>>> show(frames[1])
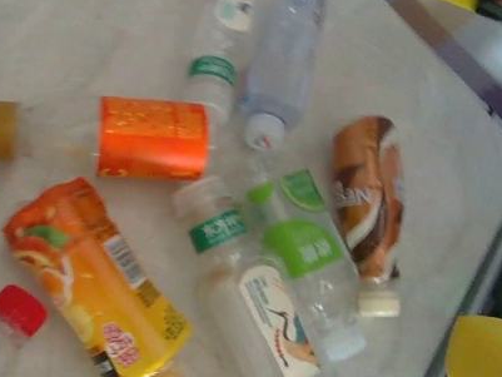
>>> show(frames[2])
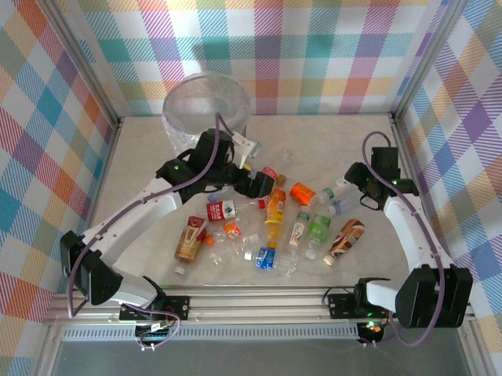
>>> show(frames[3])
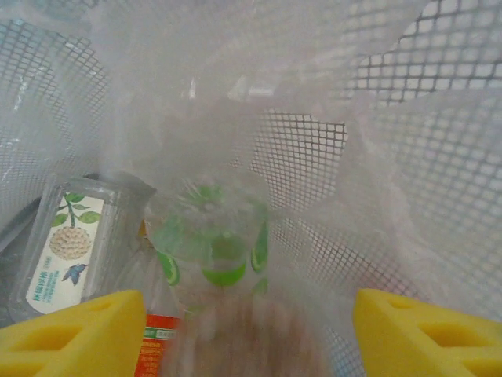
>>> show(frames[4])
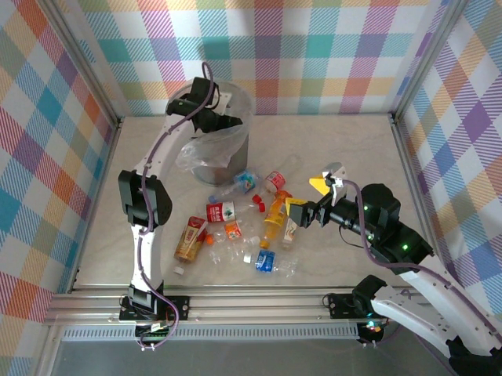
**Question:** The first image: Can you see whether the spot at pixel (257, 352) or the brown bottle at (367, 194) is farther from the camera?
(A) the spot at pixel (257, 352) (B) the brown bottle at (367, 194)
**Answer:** B

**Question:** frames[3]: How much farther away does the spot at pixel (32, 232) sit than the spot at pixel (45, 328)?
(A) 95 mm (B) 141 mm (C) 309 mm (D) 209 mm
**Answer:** B

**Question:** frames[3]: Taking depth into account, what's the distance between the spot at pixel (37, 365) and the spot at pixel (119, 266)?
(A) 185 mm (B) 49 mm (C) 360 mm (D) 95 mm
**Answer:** A

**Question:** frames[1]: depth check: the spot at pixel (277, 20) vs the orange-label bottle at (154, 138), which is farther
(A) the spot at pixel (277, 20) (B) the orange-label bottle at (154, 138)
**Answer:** A

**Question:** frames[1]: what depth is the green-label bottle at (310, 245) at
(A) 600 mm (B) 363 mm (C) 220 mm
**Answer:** B

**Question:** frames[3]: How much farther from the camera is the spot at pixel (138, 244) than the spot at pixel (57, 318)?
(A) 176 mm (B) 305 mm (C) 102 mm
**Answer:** A

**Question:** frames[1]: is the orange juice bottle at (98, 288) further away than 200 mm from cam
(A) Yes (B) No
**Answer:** A

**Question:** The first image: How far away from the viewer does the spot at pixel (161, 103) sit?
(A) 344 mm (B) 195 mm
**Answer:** A

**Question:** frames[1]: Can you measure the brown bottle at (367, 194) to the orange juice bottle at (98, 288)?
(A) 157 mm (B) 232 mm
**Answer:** B

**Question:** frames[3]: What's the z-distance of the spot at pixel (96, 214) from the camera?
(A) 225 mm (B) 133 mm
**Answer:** A

